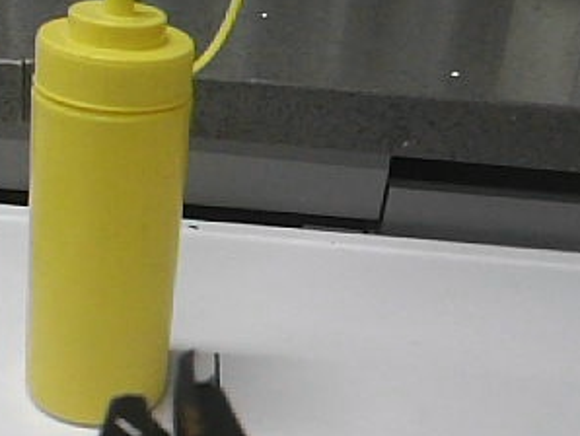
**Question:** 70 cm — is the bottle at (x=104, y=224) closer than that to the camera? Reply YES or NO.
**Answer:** YES.

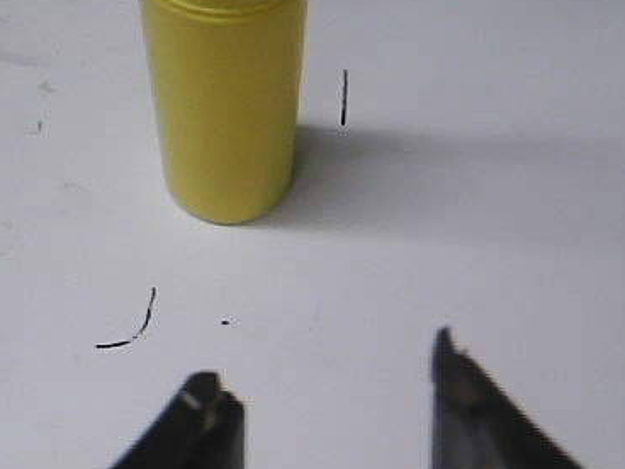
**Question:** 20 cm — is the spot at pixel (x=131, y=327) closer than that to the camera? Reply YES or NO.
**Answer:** NO.

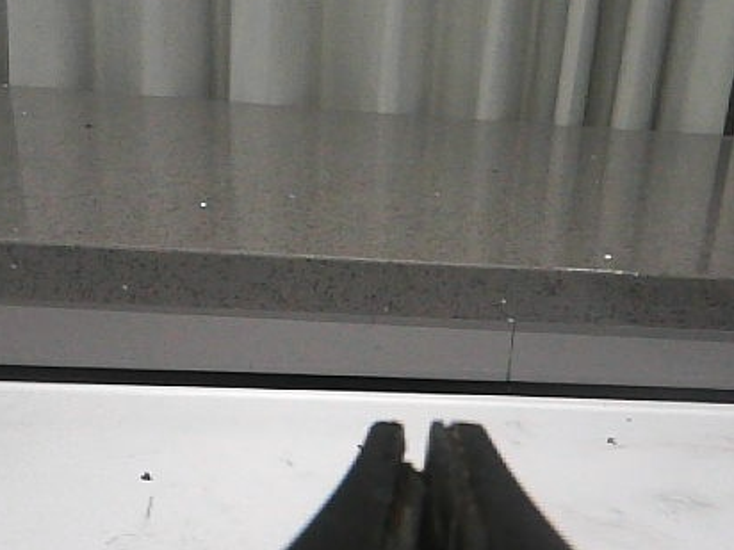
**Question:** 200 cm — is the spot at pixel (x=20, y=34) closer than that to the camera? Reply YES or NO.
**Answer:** YES.

